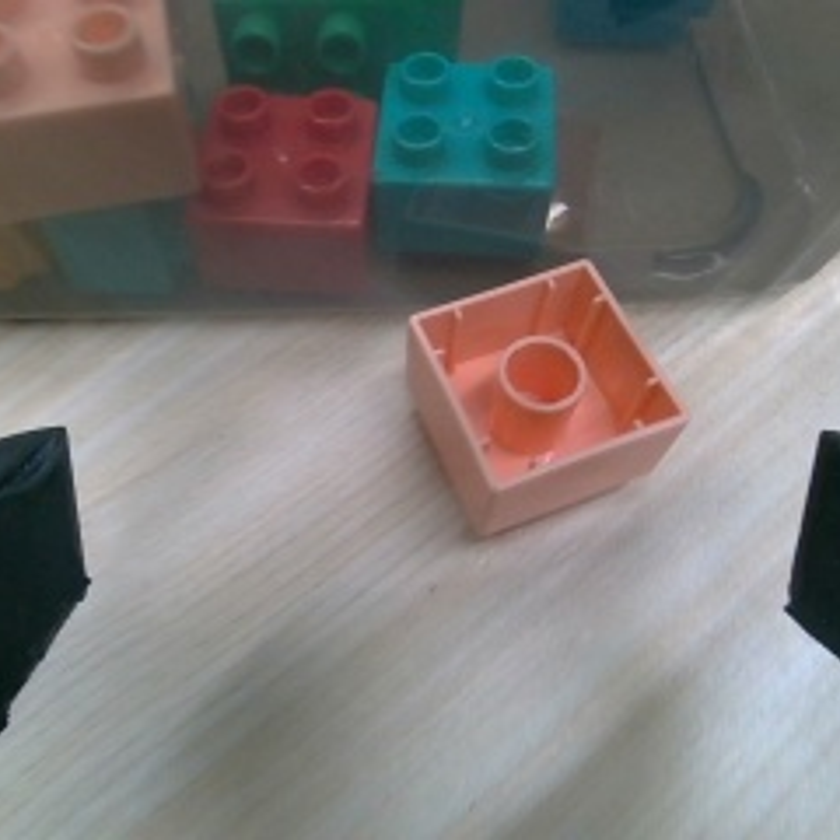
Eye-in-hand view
The span of the teal block at x=467, y=117 from edge to edge is 25 millimetres.
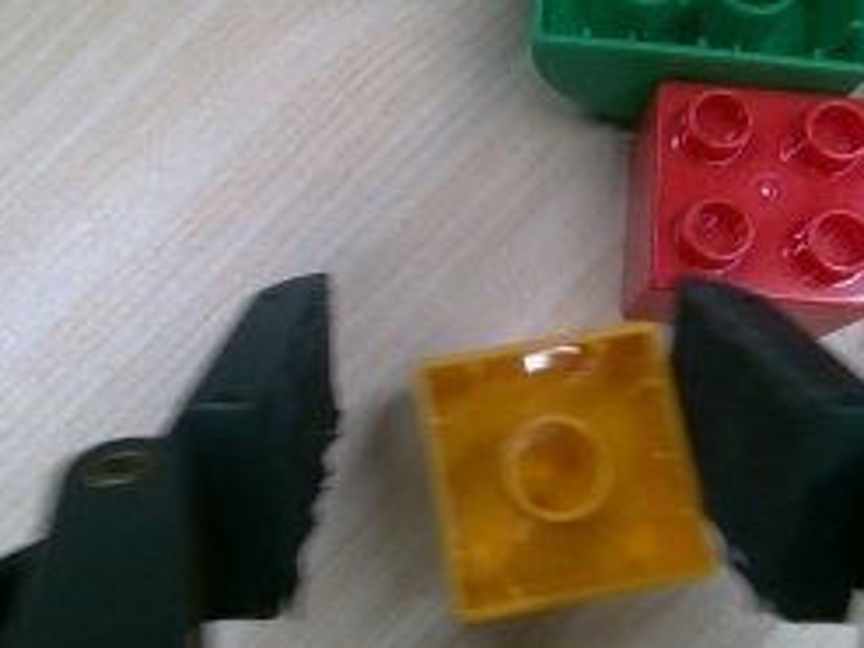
The span of the orange-yellow brick at x=557, y=446 from edge to edge is 32 millimetres.
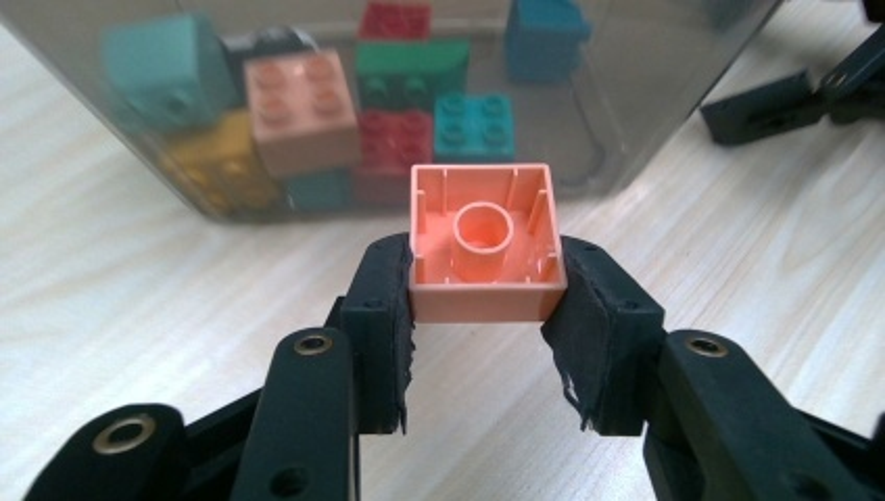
The span of the orange brick at x=305, y=130 from edge to edge is 30 millimetres.
